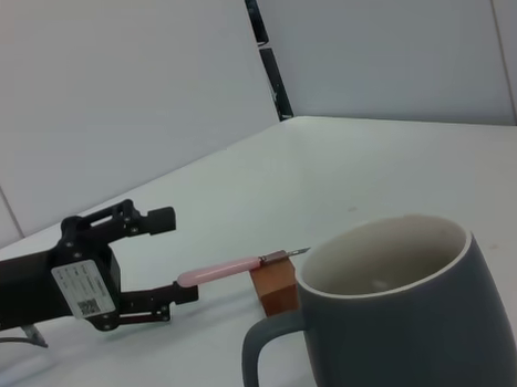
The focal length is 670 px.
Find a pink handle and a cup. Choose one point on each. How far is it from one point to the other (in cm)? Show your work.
Pink handle: at (208, 274), depth ~ 48.7 cm
Cup: at (402, 322), depth ~ 28.5 cm
Difference in the image plane ~ 9.0 cm
Depth difference = 48.7 - 28.5 = 20.2 cm
Distance = sqrt(difference in the image plane**2 + depth difference**2) = sqrt(9.0**2 + 20.2**2) = 22.1 cm
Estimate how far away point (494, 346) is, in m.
0.298
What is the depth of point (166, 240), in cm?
68.6
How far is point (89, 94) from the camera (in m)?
0.873
